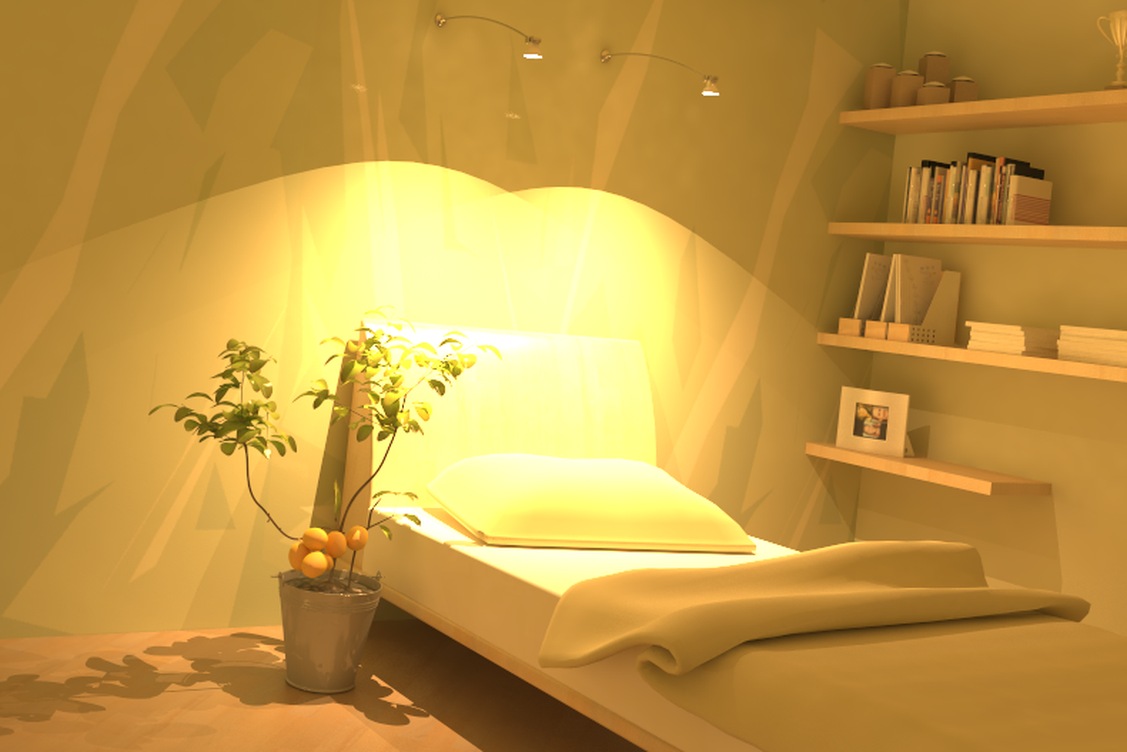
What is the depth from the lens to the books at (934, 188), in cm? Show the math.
Opposite edges: (935, 162), (926, 223)
True size across the view ≈ 21.4 cm
Size in pixels = √((935 − 926)² + (223 − 162)²) = 62 px
Focal length ≈ 1270 px
Distance = focal length × true size / size in pixels = 1270 × 21.4 / 62 = 438.4 cm
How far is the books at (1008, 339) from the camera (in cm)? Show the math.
Opposite edges: (969, 332), (1058, 340)
True size across the view ≈ 28.2 cm
Size in pixels = √((1058 − 969)² + (340 − 332)²) = 89 px
Distance = focal length × true size / size in pixels = 1270 × 28.2 / 89 = 402.4 cm
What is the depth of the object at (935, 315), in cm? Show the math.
Opposite edges: (942, 271), (942, 345)
True size across the view ≈ 25.6 cm
Size in pixels = 345 − 271 = 74 px
Distance = focal length × true size / size in pixels = 1270 × 25.6 / 74 = 439.4 cm
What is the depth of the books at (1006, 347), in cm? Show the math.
Opposite edges: (968, 342), (1056, 349)
True size across the view ≈ 28.2 cm
Size in pixels = √((1056 − 968)² + (349 − 342)²) = 88 px
Distance = focal length × true size / size in pixels = 1270 × 28.2 / 88 = 407.0 cm
